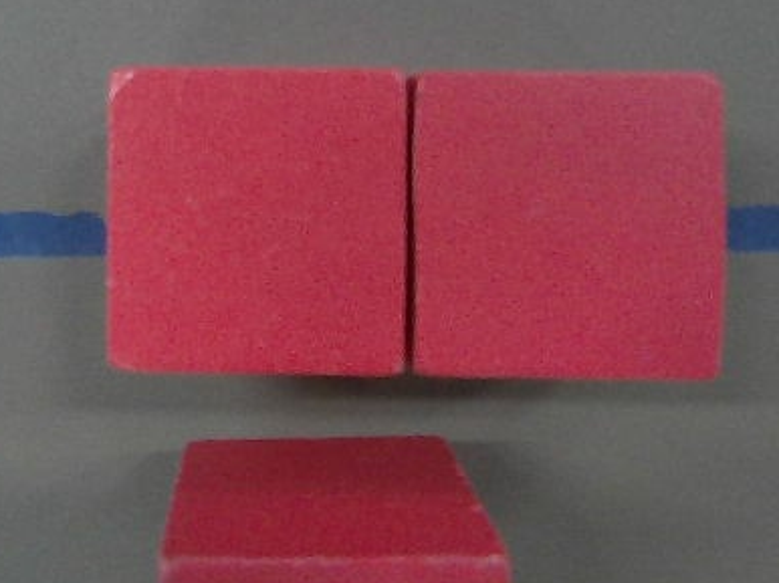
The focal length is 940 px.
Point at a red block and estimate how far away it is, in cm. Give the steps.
Pixel: (305, 543)
Endpoints: (164, 545), (501, 545)
Apparent span = 501 - 164 = 337 px
Actual span ≈ 5.0 cm
Depth = focal length · actual span / apparent span = 940 · 5.0 / 337 = 13.9 cm
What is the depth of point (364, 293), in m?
0.15
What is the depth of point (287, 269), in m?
0.16
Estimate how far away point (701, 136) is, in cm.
15.3
